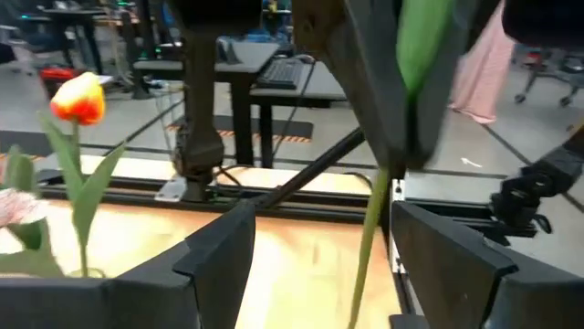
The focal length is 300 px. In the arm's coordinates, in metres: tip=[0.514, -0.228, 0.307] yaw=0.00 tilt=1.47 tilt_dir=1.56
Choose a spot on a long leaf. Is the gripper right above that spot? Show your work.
Long leaf: at (96, 184)
Where the gripper would land: (321, 219)
Error right in the image ~ -0.200 m
Error up in the image ~ 0.163 m
Image right, in the arm's axes = (cos(yaw), sin(yaw)) = (cos(0.00), sin(0.00)) = (1.000, 0.000)
Image up, in the arm's axes = (-sin(yaw), cos(yaw)) = (0.000, 1.000)
Move = error right * image right + error up * image up = -0.200 * (1.000, 0.000) + 0.163 * (0.000, 1.000) = (-0.200, 0.163) m
Target = tip + move = (0.514, -0.228) + (-0.200, 0.163) = (0.314, -0.065) m
Distance to move = sqrt((-0.200)**2 + 0.163**2) = 0.258 m
Lined up (within 0.02 m)? 0.258 >= 0.02, so no
